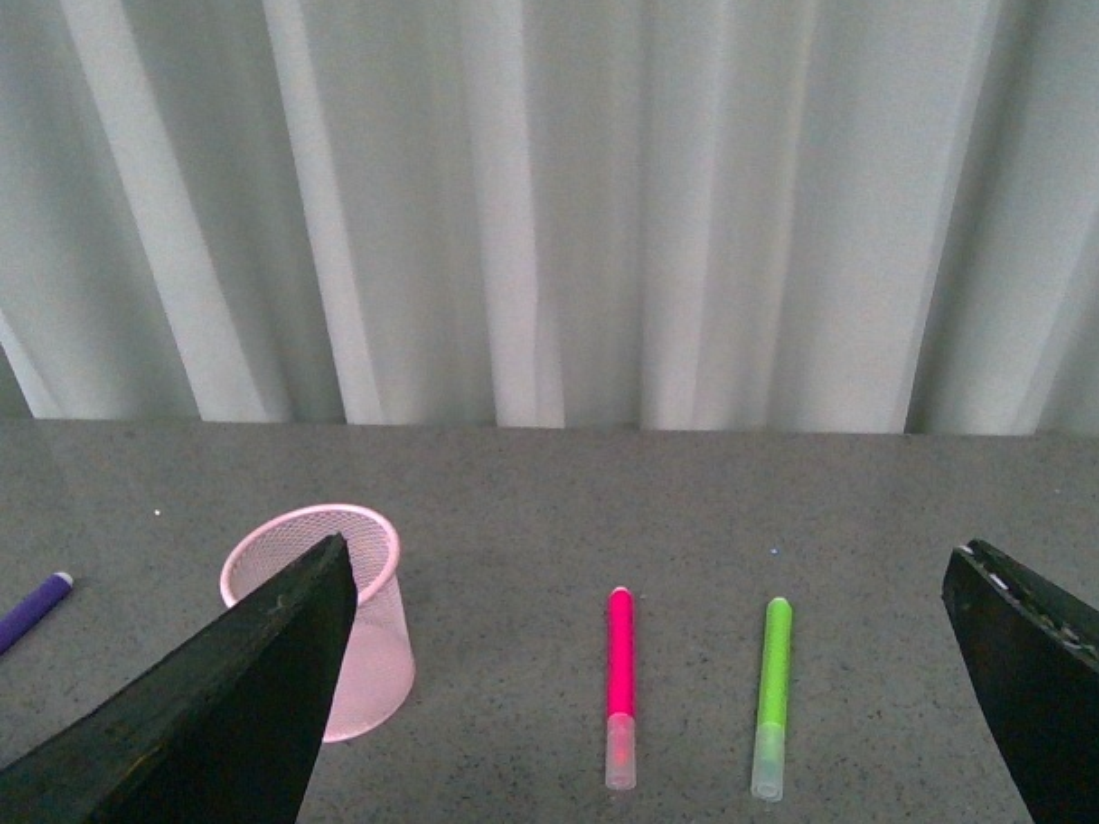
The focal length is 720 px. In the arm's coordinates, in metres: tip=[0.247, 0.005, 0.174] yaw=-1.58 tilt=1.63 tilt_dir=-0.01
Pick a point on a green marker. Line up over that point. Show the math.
Green marker: at (778, 633)
Where the gripper would land: below the picture
Error right in the picture ≈ 0.104 m
Error up in the picture ≈ 0.246 m
Picture right, in the arm's axes = (cos(yaw), sin(yaw)) = (cos(-1.58), sin(-1.58)) = (-0.009, -1.000)
Picture up, in the arm's axes = (-sin(yaw), cos(yaw)) = (1.000, -0.009)
Move = error right × picture right + error up × picture up = 0.104 × (-0.009, -1.000) + 0.246 × (1.000, -0.009) = (0.245, -0.106) m
New position = tip + move = (0.247, 0.005) + (0.245, -0.106) = (0.492, -0.101) m
Distance to move = √(0.245² + (-0.106)²) = 0.267 m
Lined up to begin with (within 0.02 m)? 0.267 ≥ 0.02, so no
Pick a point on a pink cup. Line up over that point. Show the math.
Pink cup: at (375, 680)
Where the gripper would land: below the picture
Error right in the picture ≈ -0.124 m
Error up in the picture ≈ 0.189 m
Picture right, in the arm's axes = (cos(yaw), sin(yaw)) = (cos(-1.58), sin(-1.58)) = (-0.009, -1.000)
Picture up, in the arm's axes = (-sin(yaw), cos(yaw)) = (1.000, -0.009)
Move = error right × picture right + error up × picture up = -0.124 × (-0.009, -1.000) + 0.189 × (1.000, -0.009) = (0.190, 0.122) m
New position = tip + move = (0.247, 0.005) + (0.190, 0.122) = (0.437, 0.127) m
Distance to move = √(0.190² + 0.122²) = 0.226 m
Lined up to begin with (within 0.02 m)? 0.226 ≥ 0.02, so no
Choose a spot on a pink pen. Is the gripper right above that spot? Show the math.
Pink pen: at (620, 606)
Where the gripper would land: below the picture
Error right in the picture ≈ 0.009 m
Error up in the picture ≈ 0.271 m
Picture right, in the arm's axes = (cos(yaw), sin(yaw)) = (cos(-1.58), sin(-1.58)) = (-0.009, -1.000)
Picture up, in the arm's axes = (-sin(yaw), cos(yaw)) = (1.000, -0.009)
Move = error right × picture right + error up × picture up = 0.009 × (-0.009, -1.000) + 0.271 × (1.000, -0.009) = (0.271, -0.011) m
New position = tip + move = (0.247, 0.005) + (0.271, -0.011) = (0.518, -0.006) m
Distance to move = √(0.271² + (-0.011)²) = 0.271 m
Lined up (within 0.02 m)? 0.271 ≥ 0.02, so no
